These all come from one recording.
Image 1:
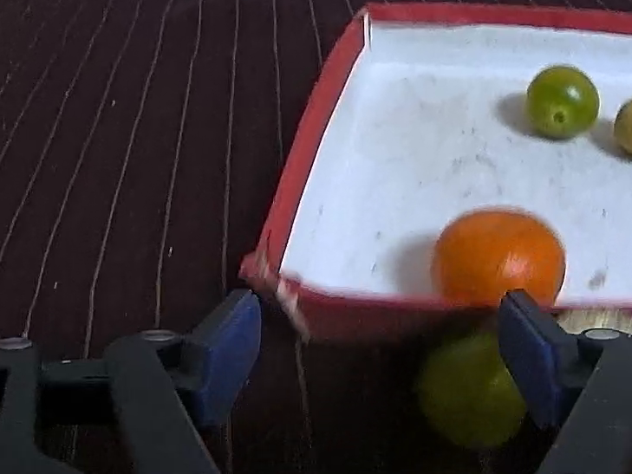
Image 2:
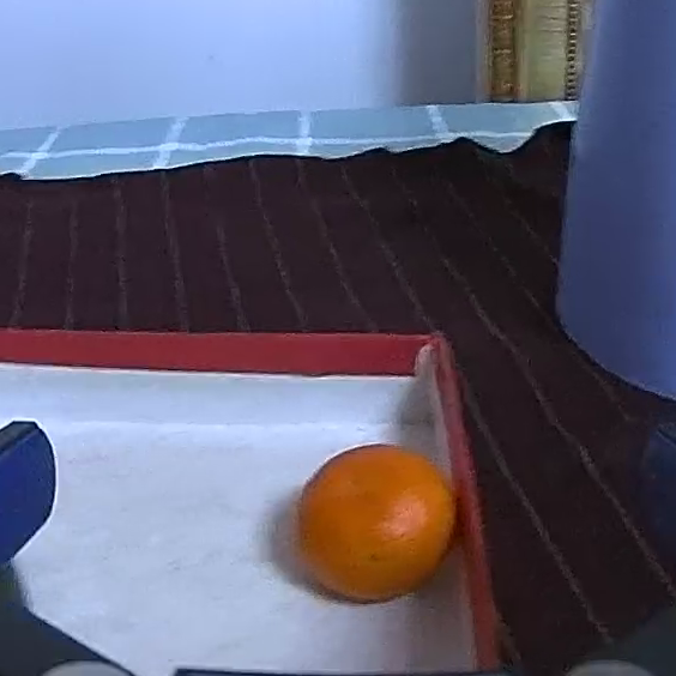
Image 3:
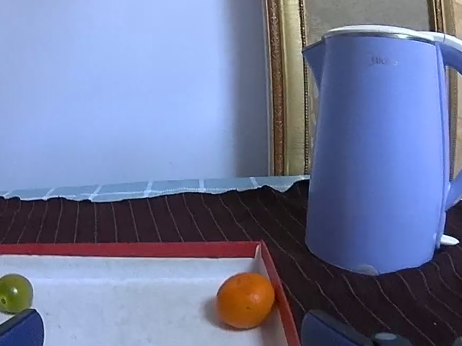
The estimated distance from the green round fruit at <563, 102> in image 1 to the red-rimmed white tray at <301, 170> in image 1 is 4.7 inches.
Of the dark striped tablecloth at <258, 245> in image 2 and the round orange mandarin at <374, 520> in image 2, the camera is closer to the round orange mandarin.
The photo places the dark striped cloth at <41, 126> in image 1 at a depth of 12.3 inches.
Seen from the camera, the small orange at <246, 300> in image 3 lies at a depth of 10.3 inches.
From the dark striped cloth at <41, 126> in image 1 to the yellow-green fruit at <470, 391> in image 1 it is 10.4 inches.
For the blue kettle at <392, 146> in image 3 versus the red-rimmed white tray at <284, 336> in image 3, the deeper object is the blue kettle.
